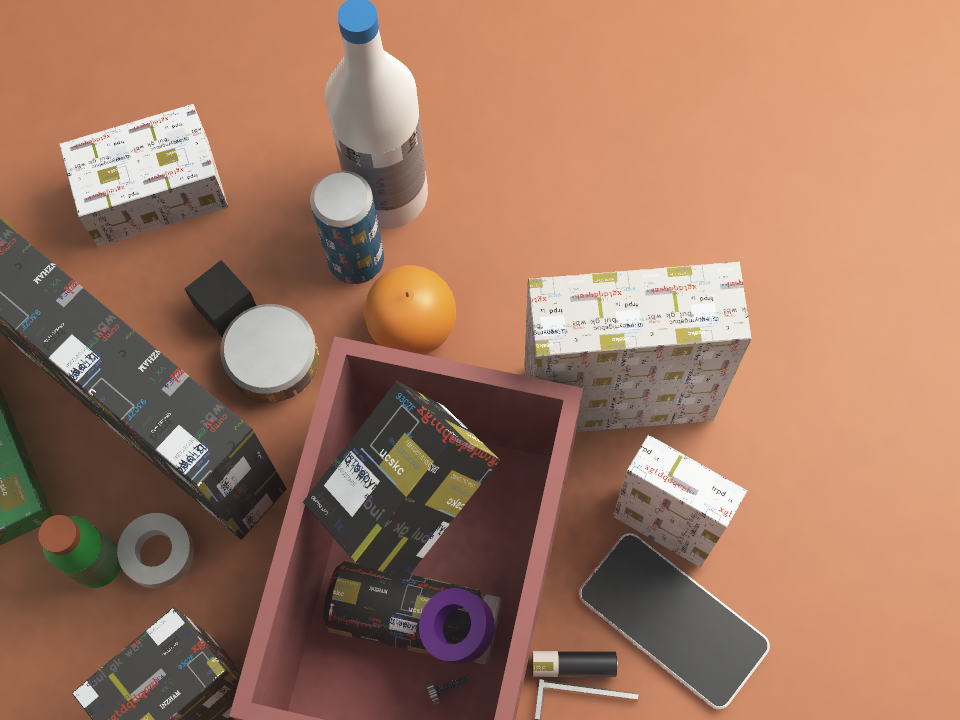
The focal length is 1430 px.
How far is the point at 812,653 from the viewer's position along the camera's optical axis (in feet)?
3.97

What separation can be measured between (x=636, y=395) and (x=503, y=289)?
0.20 metres

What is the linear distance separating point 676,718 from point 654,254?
422mm

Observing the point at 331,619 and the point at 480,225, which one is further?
the point at 480,225

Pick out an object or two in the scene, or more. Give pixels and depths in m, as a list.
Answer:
- bottle (377, 118): 1.163 m

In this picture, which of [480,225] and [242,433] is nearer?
[242,433]

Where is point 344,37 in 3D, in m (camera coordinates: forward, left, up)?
(1.088, 0.103, 0.245)

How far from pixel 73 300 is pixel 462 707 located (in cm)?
46.0

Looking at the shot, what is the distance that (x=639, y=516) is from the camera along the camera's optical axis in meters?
1.20

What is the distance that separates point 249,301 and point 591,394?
13.13 inches

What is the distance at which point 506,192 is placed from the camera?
1359 millimetres

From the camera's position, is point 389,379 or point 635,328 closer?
point 635,328

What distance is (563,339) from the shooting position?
108.3cm

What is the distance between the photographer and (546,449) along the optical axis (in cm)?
125.0

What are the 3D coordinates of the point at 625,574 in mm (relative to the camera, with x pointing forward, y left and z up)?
(1227, -125, -184)

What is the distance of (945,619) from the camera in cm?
121.8

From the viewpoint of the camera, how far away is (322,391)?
111.6 cm

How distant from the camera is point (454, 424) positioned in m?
1.08
